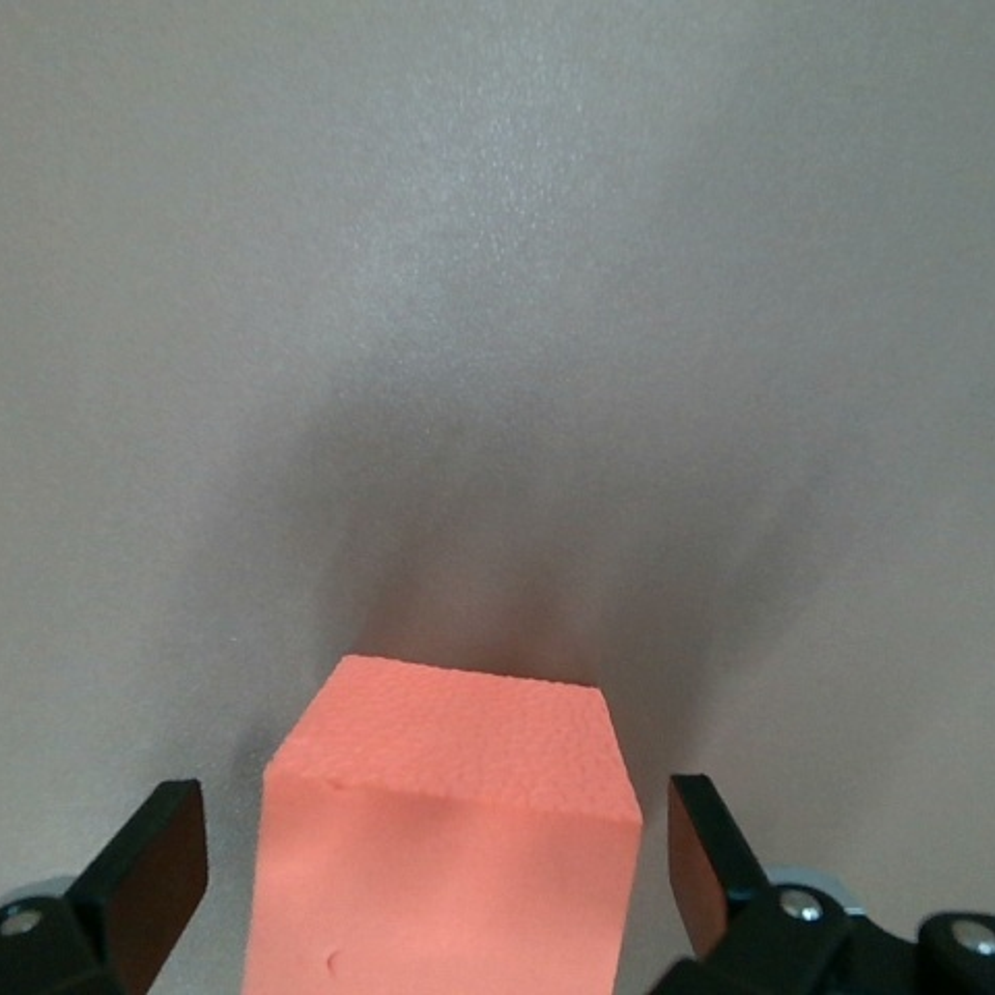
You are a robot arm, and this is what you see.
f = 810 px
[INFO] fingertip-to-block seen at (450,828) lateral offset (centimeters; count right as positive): 0.4
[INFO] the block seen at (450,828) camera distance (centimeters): 12.5
